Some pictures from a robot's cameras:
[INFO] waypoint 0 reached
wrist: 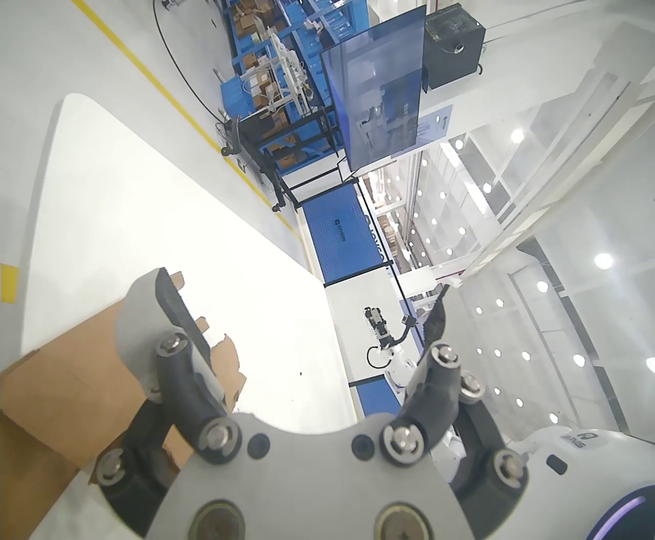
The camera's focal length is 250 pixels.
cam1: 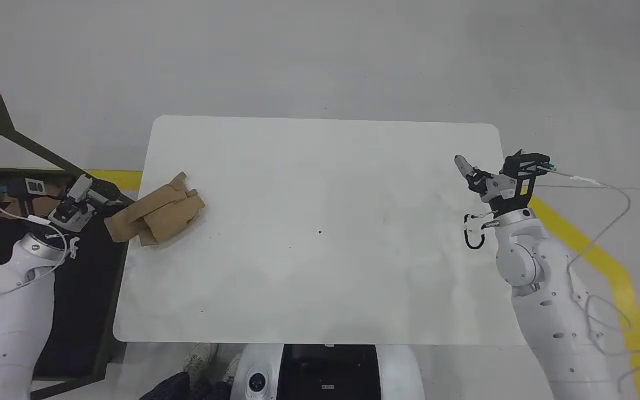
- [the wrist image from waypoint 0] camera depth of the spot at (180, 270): 29.0 cm.
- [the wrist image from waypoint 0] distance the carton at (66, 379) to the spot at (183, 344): 14.4 cm.
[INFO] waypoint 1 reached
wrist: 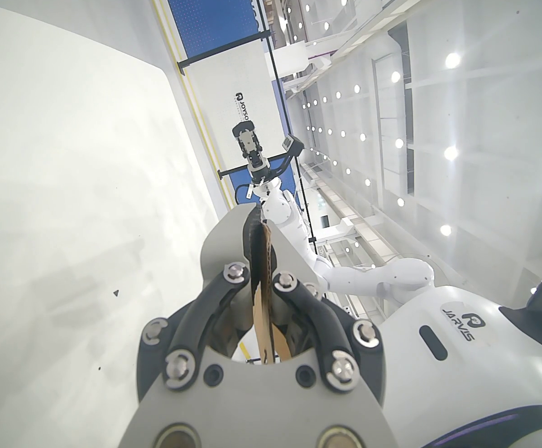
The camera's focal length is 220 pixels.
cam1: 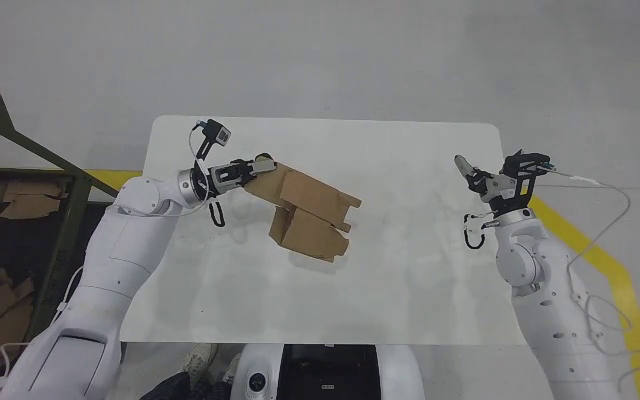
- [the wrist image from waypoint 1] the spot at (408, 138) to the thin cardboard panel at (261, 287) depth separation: 446.7 cm.
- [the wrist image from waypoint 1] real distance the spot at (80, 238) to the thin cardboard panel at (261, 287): 24.3 cm.
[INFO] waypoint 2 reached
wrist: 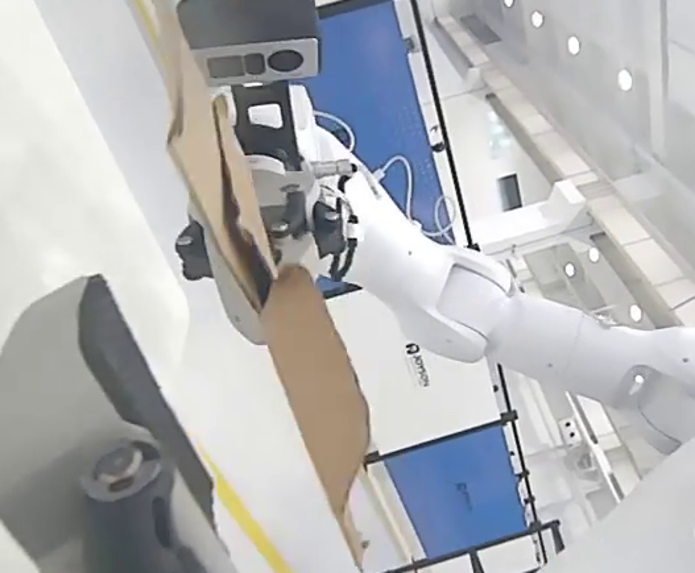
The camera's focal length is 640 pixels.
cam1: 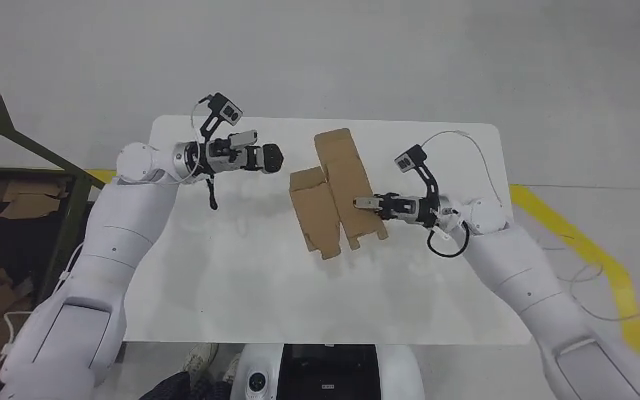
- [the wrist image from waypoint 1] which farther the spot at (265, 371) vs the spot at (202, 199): The spot at (202, 199).
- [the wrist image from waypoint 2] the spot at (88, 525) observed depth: 8.1 cm.
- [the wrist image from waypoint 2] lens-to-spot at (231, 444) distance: 244.2 cm.
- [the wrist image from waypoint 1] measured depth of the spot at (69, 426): 16.1 cm.
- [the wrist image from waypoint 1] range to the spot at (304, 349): 7.8 cm.
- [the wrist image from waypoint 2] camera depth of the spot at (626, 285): 586.2 cm.
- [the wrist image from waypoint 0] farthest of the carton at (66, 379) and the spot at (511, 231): The spot at (511, 231).
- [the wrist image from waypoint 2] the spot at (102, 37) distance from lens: 242.8 cm.
